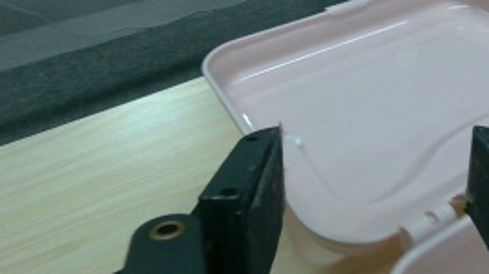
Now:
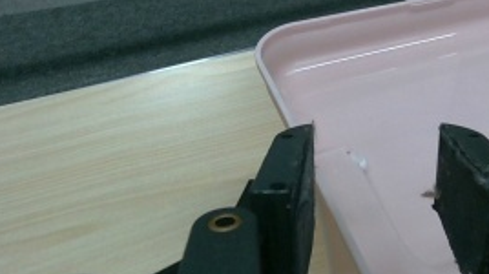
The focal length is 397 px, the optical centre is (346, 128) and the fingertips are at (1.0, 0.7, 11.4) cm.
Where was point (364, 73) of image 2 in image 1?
[299, 75]
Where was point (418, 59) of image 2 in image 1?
[344, 57]
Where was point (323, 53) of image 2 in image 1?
[262, 63]
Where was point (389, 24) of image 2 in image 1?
[316, 32]
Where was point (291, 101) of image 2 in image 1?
[238, 106]
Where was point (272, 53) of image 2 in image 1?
[218, 68]
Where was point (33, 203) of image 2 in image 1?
[26, 229]
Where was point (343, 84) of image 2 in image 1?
[283, 85]
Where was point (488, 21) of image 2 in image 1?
[401, 18]
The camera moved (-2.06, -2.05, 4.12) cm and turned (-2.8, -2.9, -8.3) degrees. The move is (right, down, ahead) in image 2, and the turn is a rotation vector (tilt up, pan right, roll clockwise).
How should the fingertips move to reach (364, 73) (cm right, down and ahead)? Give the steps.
In image 1: (299, 75)
Lens distortion: small
Without the rotation = (299, 75) rotated by (2.8, 2.9, 8.3) degrees = (328, 51)
Parallax in x = 328 - 364 = -36 px
Pixels from centre = 328 - 346 = -18 px
Depth = (focal length · move right - pixels from centre · move ahead) / parallax = (397 · (-2.06) - (-18) · 4.12) / (-36) = (-817.82 - (-74.16)) / (-36) = -743.66 / (-36) = 20.7 cm
Right of the camera = (x - centre x) · depth / focal length = (364 - 346) · 20.7 / 397 = 0.9 cm
Down from the camera = (y - centre y) · depth / focal length = (73 - 128) · 20.7 / 397 = -2.9 cm
From the fingertips = (right, down, depth) - fingertips = (0.9, -2.9, 20.7) - (1.0, 0.7, 11.4) = (-0.1, -3.6, 9.3) cm
Would the fingertips close on that exact spot? no
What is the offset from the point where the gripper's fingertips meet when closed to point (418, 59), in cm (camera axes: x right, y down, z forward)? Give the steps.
In image 1: (344, 57)
Lens distortion: small
Without the rotation = (344, 57) rotated by (2.8, 2.9, 8.3) degrees = (376, 39)
Parallax in x = 376 - 418 = -42 px
Pixels from centre = 376 - 346 = 30 px
Depth = (focal length · move right - pixels from centre · move ahead) / parallax = (397 · (-2.06) - 30 · 4.12) / (-42) = (-817.82 - 123.6) / (-42) = -941.42 / (-42) = 22.4 cm
Right of the camera = (x - centre x) · depth / focal length = (418 - 346) · 22.4 / 397 = 4.1 cm
Down from the camera = (y - centre y) · depth / focal length = (59 - 128) · 22.4 / 397 = -3.9 cm
From the fingertips = (right, down, depth) - fingertips = (4.1, -3.9, 22.4) - (1.0, 0.7, 11.4) = (3.1, -4.6, 11.0) cm
Would the fingertips close on that exact spot? no
